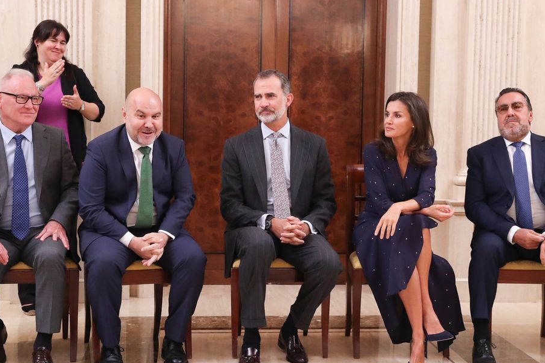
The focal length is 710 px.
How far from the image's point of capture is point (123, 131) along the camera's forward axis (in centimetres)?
355

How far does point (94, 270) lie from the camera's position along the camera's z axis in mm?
3228

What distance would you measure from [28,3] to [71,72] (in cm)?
65

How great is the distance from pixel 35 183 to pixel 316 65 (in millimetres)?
2396

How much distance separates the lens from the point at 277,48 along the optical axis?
5.11 meters

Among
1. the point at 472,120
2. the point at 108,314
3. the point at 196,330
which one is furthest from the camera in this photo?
the point at 472,120

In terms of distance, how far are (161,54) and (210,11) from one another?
56 cm

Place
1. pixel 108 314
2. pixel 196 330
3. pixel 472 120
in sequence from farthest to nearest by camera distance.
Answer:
pixel 472 120
pixel 196 330
pixel 108 314

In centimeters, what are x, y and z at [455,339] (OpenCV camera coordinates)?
(103, 88, 395)

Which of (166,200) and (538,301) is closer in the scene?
(166,200)

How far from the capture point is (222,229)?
5196 mm

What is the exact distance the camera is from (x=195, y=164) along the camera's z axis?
5.12 m

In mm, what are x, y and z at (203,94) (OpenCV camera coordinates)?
(-493, -626, 5064)

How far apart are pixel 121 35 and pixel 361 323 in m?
2.38

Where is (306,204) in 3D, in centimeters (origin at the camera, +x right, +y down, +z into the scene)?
(18, 12, 372)

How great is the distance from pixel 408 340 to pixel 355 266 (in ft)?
1.49

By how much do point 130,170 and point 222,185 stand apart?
510 millimetres

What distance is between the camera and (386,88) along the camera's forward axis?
5.11 metres

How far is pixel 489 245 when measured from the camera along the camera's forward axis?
140 inches

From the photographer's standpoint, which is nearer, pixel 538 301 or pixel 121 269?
pixel 121 269

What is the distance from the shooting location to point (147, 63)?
15.3 ft

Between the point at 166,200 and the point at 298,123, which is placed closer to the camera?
the point at 166,200

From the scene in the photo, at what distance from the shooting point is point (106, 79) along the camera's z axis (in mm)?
4590
